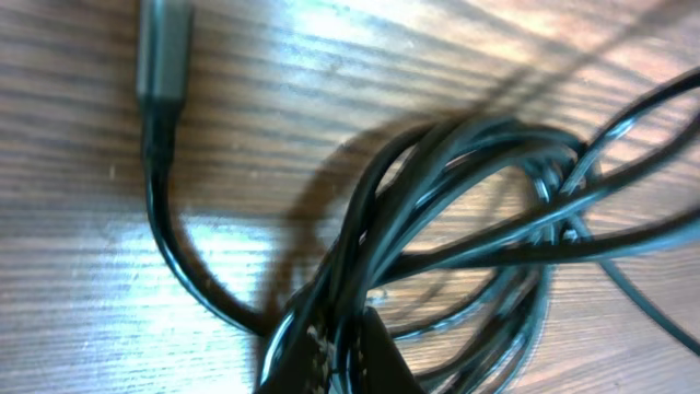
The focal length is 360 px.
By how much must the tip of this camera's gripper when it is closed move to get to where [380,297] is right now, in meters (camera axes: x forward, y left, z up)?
(0.037, -0.012, -0.003)

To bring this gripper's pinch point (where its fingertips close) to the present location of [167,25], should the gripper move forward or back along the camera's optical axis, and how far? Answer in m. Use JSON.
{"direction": "back", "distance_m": 0.017}

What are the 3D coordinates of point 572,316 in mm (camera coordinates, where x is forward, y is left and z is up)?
(184, -115, -62)

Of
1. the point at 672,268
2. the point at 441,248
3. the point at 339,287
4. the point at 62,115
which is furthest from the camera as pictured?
the point at 672,268

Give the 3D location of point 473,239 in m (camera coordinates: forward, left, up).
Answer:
(0.129, -0.044, -0.015)

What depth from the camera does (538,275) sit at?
5.95 inches

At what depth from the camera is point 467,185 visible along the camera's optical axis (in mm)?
115

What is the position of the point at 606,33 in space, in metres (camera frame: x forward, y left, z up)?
(0.120, -0.087, 0.056)

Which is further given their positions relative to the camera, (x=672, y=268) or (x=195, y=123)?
(x=672, y=268)

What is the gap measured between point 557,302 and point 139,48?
0.643 feet

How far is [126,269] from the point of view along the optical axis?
0.320 ft

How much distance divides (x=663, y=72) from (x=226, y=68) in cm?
16.0

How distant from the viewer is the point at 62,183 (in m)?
0.08

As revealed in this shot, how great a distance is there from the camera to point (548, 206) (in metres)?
0.13

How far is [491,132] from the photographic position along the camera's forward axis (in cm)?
11.4

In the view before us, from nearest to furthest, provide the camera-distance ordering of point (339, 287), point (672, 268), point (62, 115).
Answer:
point (62, 115) < point (339, 287) < point (672, 268)

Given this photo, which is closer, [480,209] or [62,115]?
[62,115]

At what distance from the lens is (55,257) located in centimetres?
9.0

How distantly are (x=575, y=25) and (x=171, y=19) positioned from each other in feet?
0.39

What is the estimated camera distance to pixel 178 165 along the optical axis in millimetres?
92

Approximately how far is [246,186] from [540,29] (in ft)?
0.34

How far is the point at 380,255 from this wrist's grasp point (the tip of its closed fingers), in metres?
0.02

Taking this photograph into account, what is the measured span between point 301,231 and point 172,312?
0.05 m

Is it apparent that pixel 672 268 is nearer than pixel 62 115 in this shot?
No

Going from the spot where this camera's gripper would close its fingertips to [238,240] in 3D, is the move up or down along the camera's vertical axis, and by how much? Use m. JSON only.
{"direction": "up", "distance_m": 0.021}

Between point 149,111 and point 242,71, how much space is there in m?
0.02

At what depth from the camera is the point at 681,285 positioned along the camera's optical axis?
210mm
